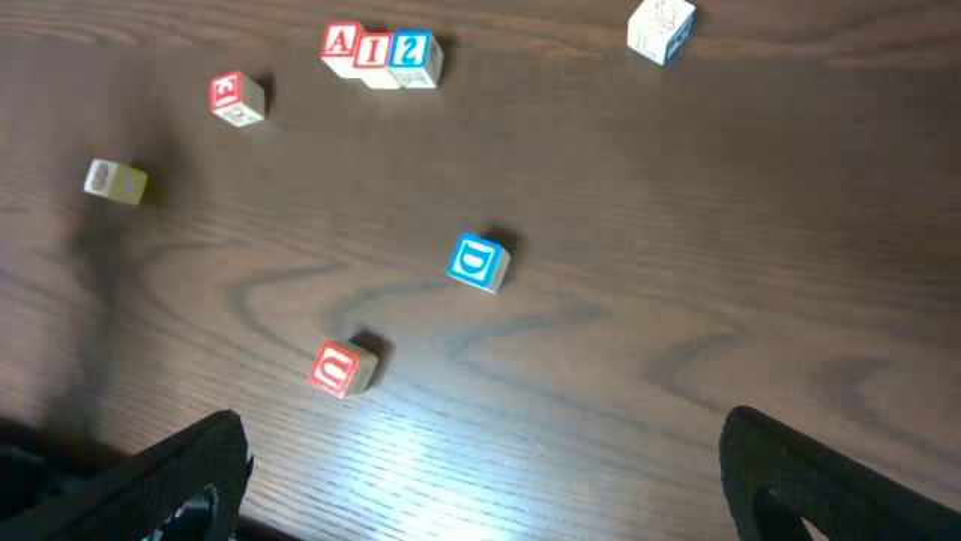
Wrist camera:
Relative to the camera, the block at pixel (482,260) sits at a depth of 12 in.
